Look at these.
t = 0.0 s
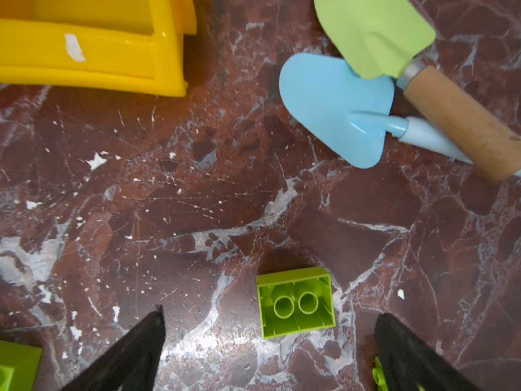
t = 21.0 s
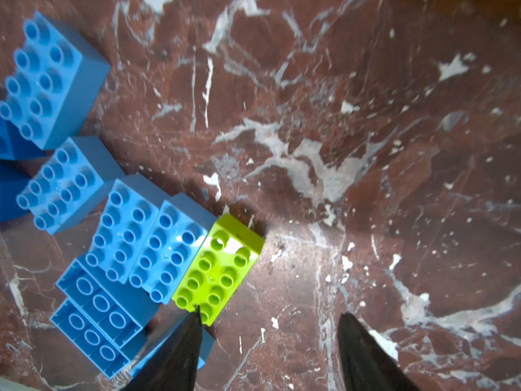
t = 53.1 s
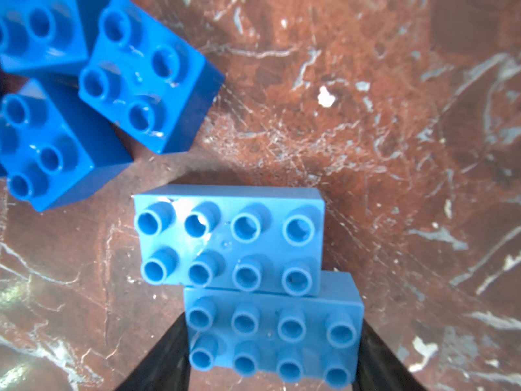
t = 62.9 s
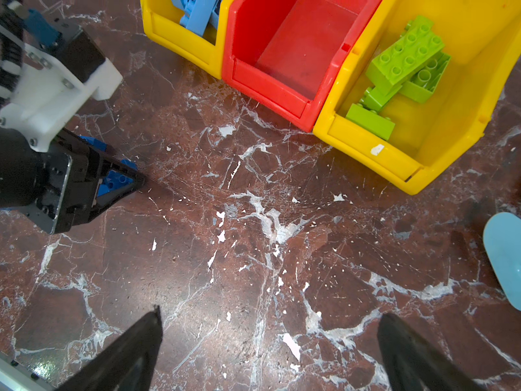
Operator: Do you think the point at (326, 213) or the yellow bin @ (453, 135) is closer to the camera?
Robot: The yellow bin @ (453, 135).
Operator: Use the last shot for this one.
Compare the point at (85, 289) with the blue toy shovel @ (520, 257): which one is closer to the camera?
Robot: The blue toy shovel @ (520, 257).
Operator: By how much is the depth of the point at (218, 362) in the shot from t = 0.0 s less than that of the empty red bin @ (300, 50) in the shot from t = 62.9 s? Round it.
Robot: 5 inches.
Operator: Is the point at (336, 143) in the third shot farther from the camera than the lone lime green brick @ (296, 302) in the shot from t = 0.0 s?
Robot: No.
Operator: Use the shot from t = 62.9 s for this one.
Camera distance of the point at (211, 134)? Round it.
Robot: About 11 inches.
